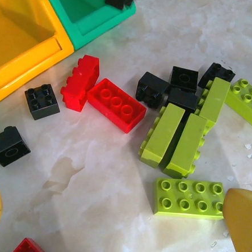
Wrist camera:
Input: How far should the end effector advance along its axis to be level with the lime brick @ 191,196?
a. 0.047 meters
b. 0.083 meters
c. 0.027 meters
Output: b.
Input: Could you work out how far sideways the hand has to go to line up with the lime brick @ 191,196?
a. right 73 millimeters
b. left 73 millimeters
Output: a.
